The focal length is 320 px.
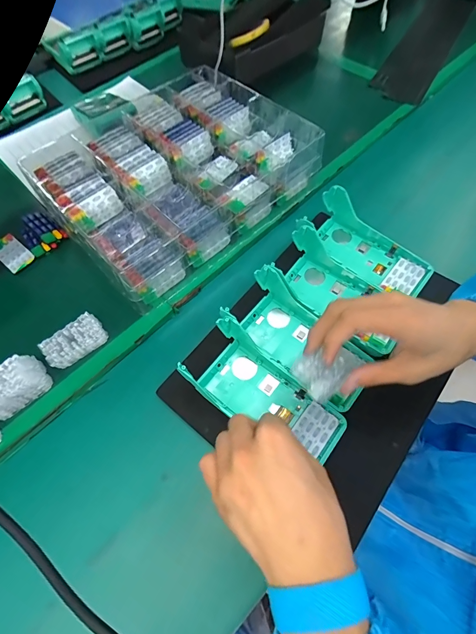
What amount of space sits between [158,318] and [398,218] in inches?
31.29

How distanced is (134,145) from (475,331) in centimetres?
47.6

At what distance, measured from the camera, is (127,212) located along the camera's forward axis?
1.443 ft

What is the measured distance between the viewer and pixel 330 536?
199 mm

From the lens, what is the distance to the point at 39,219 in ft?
1.523

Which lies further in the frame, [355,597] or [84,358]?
[84,358]

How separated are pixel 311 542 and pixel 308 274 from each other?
0.309m

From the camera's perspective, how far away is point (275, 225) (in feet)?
1.545

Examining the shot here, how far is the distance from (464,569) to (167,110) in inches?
25.45

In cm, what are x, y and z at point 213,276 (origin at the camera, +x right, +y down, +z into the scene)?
(-3.3, -5.6, 43.9)

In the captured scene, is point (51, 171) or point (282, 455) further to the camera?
point (51, 171)

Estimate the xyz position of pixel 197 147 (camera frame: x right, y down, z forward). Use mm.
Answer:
(-59, -248, 471)

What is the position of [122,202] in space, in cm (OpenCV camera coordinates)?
(-15.6, -15.5, 43.4)

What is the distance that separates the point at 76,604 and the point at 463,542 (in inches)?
12.16

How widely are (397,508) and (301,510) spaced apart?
0.230 metres

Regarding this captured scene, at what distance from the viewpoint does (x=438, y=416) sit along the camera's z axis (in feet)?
1.342

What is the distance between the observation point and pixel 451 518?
301 mm

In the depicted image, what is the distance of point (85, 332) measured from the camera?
1.232ft

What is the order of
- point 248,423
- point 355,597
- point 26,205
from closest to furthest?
point 355,597 → point 248,423 → point 26,205

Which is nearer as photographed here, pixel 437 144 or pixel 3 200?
pixel 3 200

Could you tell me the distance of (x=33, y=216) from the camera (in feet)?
1.524

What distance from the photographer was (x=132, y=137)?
0.467 metres

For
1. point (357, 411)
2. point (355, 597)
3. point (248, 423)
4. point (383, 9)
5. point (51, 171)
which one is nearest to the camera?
point (355, 597)
